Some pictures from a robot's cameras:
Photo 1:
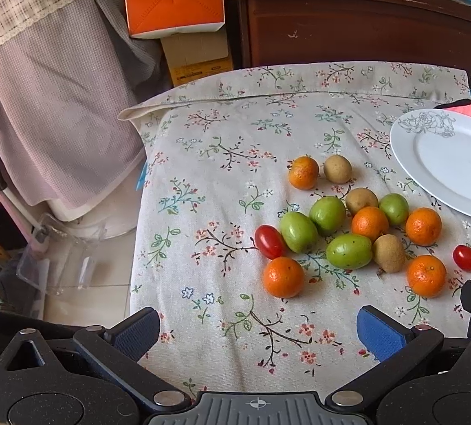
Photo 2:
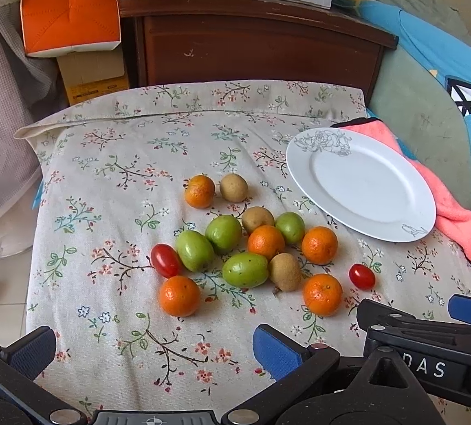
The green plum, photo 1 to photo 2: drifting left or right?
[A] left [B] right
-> A
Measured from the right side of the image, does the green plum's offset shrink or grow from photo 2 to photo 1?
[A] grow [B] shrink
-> B
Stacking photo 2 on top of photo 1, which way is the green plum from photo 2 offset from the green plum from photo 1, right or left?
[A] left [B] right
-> A
